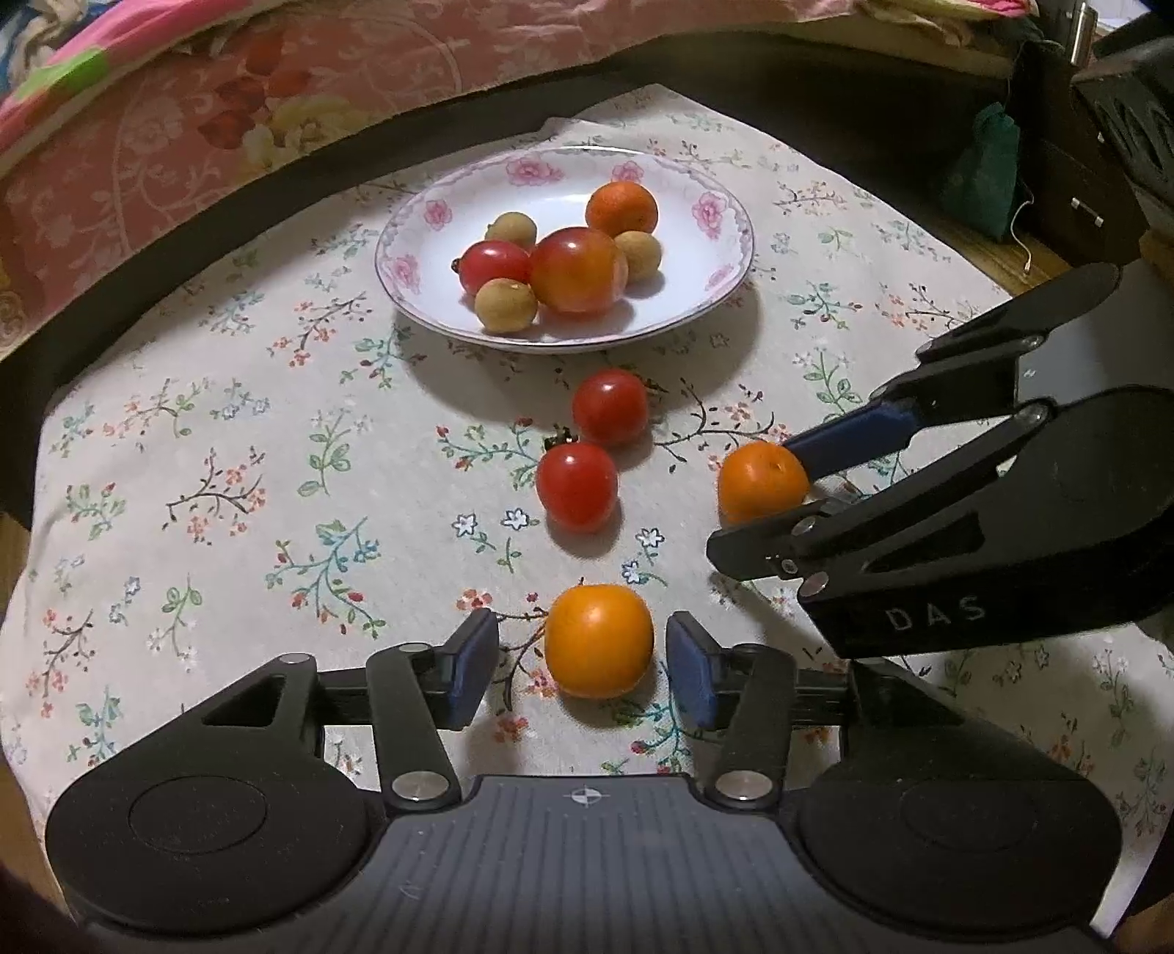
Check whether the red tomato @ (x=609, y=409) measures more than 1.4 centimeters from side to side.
Yes
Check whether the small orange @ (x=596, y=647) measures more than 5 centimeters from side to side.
No
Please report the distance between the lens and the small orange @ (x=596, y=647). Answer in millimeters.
Approximately 140 millimeters.
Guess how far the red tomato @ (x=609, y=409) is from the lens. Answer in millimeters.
About 192 millimeters from the camera.
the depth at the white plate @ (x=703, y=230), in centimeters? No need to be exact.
Roughly 26 centimeters from the viewpoint.
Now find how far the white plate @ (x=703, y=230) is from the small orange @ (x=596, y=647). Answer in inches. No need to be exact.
The distance is about 9 inches.
